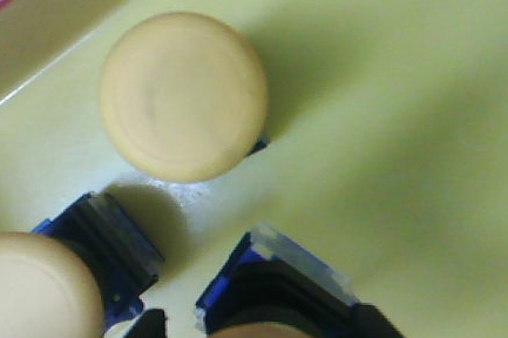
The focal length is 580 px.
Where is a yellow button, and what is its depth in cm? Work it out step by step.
Pixel: (183, 97)
Endpoints: (183, 13), (183, 181)
Size in pixels = 181 - 13 = 168 px
Physical size ≈ 3.7 cm
Depth = focal length · physical size / size in pixels = 580 · 3.7 / 168 = 12.8 cm
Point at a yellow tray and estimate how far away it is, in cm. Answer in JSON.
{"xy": [449, 159], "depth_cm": 20.6}
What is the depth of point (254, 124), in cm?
13.1
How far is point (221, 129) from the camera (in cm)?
13.0
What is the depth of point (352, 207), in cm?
20.8
